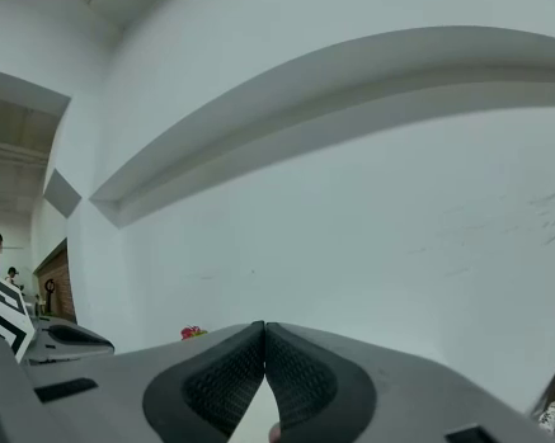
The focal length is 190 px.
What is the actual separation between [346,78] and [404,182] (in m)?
0.315

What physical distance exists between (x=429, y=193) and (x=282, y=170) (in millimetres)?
380

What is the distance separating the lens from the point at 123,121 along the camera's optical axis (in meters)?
0.607

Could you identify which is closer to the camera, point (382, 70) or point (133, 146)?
point (382, 70)

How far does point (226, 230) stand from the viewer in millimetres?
576

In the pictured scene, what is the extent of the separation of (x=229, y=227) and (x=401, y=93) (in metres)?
0.635

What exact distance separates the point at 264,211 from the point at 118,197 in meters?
0.826

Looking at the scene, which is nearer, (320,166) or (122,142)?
(320,166)

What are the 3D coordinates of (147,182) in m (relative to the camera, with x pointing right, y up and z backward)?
(-0.581, 0.183, -0.750)

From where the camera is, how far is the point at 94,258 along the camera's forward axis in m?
0.680

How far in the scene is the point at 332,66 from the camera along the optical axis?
400 millimetres

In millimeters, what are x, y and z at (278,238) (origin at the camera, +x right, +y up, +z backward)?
(4, -45, -516)

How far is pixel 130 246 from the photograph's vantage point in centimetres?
77.0

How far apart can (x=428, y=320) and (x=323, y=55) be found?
667mm

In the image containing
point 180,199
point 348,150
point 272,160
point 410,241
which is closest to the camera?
point 410,241

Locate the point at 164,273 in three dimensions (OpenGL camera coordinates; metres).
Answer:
(-0.444, -0.205, -0.666)

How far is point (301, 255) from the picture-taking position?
1.606 ft

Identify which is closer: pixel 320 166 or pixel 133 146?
pixel 320 166

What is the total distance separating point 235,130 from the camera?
23.09 inches

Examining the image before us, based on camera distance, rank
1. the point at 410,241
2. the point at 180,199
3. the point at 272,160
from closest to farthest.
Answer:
the point at 410,241
the point at 272,160
the point at 180,199

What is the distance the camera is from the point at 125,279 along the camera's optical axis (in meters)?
0.780

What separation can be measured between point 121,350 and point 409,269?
1.215 metres

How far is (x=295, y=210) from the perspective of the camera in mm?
507
